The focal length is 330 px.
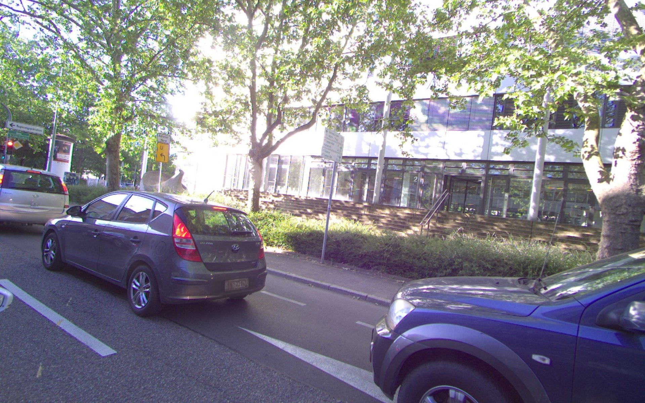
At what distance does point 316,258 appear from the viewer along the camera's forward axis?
9.62 meters

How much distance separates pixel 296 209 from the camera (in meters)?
18.9

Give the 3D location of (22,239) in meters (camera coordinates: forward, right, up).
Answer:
(7.59, -6.91, -0.65)

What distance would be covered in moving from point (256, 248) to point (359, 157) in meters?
19.4

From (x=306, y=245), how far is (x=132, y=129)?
1730 centimetres

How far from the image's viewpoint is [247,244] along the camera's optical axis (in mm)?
4555

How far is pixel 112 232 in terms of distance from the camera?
443cm

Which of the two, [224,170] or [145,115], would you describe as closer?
[145,115]

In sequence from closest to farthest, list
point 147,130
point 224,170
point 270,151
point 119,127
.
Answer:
point 270,151
point 119,127
point 147,130
point 224,170

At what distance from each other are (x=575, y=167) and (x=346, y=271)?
64.0 feet

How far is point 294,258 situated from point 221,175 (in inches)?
917

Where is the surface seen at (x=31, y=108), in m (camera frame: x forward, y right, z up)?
(37.28, -32.93, 11.02)

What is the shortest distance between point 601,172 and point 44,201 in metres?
13.1

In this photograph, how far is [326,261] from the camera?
937 cm

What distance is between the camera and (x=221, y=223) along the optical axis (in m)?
4.38

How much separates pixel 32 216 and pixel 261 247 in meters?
6.86

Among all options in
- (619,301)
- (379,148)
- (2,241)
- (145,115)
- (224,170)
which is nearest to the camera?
(619,301)

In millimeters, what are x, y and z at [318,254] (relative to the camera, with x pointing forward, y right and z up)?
(9568, -140, -1218)

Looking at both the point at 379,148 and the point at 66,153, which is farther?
the point at 66,153

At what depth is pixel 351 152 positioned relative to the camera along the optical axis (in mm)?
23601

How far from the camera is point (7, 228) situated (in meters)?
8.75

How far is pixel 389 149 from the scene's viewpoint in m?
22.3

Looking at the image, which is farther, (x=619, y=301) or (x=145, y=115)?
(x=145, y=115)
